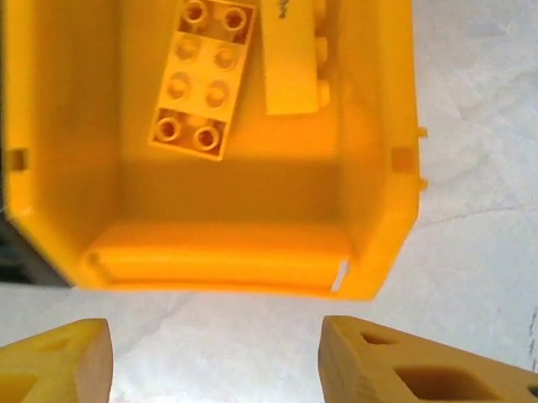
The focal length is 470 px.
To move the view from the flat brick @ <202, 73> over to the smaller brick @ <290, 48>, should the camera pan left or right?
right
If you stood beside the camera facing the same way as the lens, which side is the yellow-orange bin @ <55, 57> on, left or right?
left
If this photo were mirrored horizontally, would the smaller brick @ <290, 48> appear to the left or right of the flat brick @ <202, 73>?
left
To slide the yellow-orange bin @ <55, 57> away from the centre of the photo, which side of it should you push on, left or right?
right
